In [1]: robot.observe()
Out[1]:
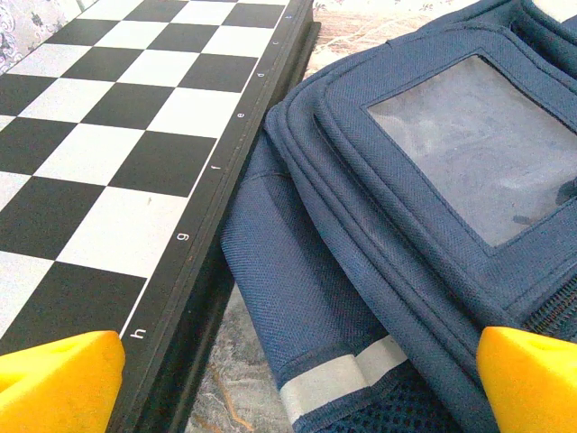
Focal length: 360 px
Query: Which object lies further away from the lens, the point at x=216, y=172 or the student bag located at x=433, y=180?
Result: The point at x=216, y=172.
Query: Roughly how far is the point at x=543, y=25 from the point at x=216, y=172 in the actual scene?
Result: About 0.186 m.
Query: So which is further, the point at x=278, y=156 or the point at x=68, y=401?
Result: The point at x=278, y=156.
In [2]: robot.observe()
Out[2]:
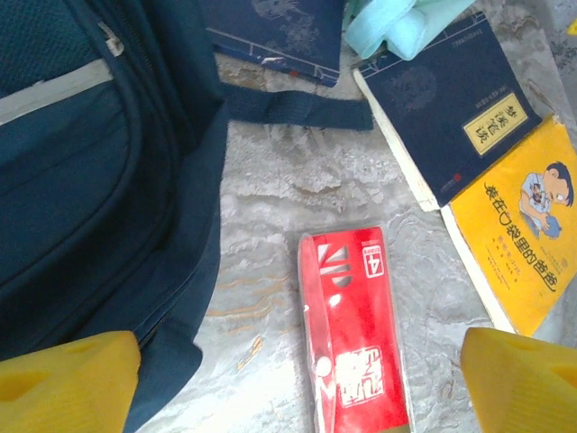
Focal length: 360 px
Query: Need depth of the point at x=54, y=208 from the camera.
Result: About 0.129 m.
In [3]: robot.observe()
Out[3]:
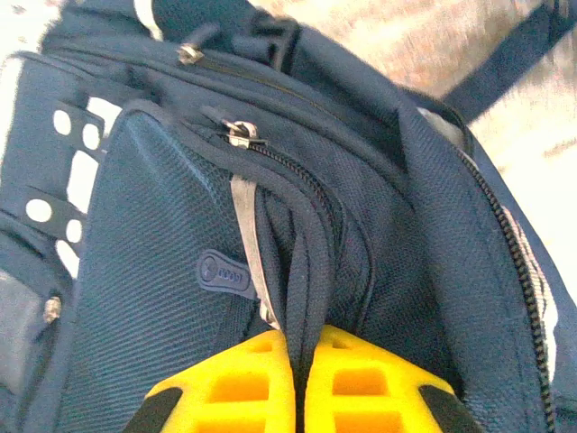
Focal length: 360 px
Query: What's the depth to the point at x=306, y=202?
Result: About 0.093 m.
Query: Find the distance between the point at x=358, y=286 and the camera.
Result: About 0.099 m.
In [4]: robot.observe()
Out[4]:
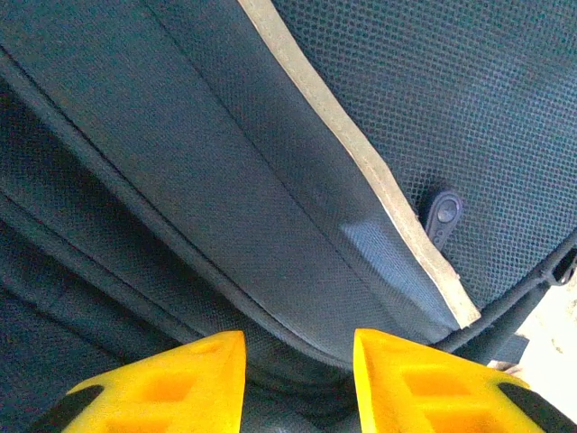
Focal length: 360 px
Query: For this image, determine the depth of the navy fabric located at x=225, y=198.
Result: About 0.097 m.
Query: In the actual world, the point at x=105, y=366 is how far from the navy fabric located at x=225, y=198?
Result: About 0.059 m.
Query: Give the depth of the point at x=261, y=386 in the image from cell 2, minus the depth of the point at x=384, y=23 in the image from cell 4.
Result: 0.121 m.
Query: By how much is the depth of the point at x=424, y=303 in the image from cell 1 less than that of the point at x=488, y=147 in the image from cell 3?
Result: 0.094 m.
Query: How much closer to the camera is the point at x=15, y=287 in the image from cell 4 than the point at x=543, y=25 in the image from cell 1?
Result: 0.091 m.
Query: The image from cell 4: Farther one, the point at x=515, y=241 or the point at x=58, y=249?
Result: The point at x=515, y=241.
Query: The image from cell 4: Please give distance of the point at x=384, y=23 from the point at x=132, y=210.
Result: About 0.088 m.
